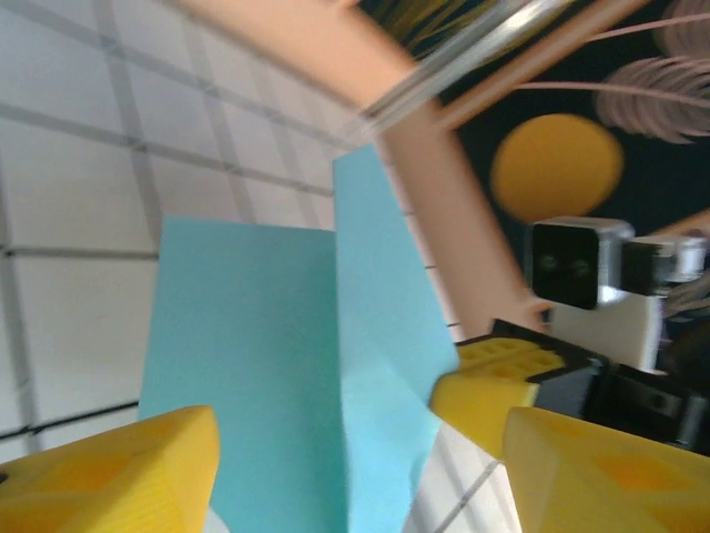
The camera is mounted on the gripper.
larger camera distance the point at (634, 440) or the point at (308, 104): point at (308, 104)
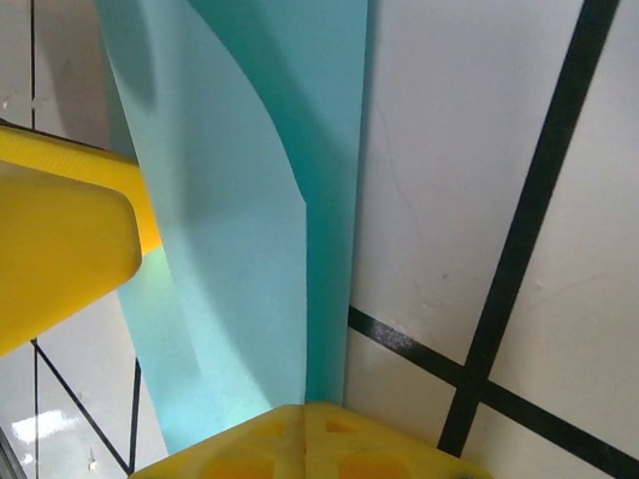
larger camera distance the point at (235, 179) or the point at (544, 272): point at (235, 179)
